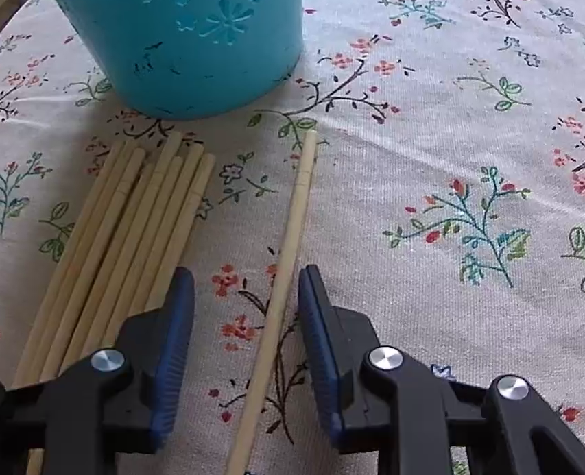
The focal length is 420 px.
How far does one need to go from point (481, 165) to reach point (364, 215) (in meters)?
0.051

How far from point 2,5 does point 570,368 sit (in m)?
1.703

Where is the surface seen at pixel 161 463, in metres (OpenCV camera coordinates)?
(-0.037, 0.069, 0.110)

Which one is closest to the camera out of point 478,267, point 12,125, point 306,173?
point 478,267

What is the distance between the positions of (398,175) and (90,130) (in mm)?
142

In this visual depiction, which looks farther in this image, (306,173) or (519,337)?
(306,173)

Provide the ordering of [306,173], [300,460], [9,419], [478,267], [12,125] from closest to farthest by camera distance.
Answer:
[9,419], [300,460], [478,267], [306,173], [12,125]

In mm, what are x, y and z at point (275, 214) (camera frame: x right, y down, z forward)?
(-6, -8, 149)

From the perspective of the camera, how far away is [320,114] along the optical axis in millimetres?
169

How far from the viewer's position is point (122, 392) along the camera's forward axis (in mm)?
74

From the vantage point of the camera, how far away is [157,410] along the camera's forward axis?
73mm

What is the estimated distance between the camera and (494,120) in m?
0.157

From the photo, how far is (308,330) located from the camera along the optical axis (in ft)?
0.349

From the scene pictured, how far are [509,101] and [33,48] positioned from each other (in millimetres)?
289

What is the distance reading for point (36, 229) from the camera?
0.155 metres

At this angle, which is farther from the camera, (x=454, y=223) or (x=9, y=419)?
(x=454, y=223)

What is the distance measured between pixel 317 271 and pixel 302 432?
0.048m

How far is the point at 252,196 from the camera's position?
0.504ft

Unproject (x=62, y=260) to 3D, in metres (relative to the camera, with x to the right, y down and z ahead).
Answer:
(-0.088, 0.011, 0.146)

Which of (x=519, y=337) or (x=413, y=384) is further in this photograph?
(x=519, y=337)

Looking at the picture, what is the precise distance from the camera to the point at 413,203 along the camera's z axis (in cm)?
14.4

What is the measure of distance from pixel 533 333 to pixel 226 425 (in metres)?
0.097

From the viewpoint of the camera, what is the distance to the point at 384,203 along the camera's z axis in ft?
0.477
